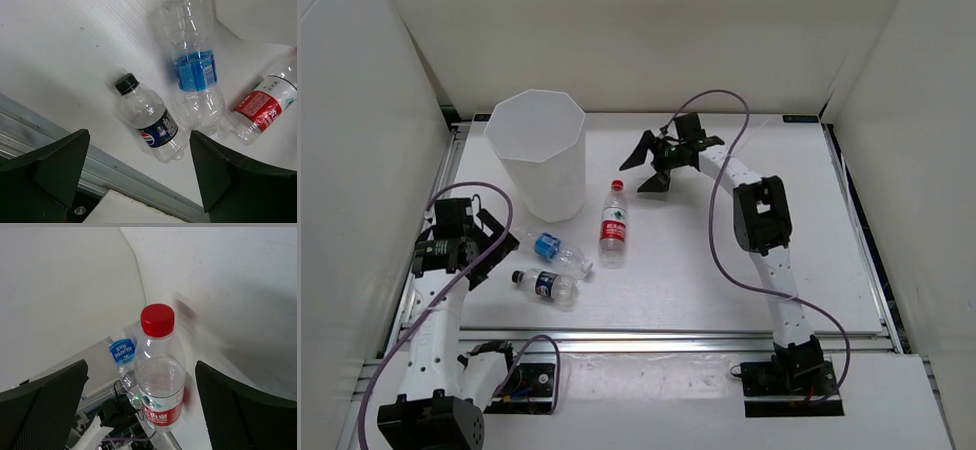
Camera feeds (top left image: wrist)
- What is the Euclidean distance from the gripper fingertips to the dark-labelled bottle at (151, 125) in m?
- 0.111 meters.
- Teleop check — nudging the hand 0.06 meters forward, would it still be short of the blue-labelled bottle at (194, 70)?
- Yes.
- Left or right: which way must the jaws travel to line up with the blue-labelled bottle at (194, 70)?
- Right.
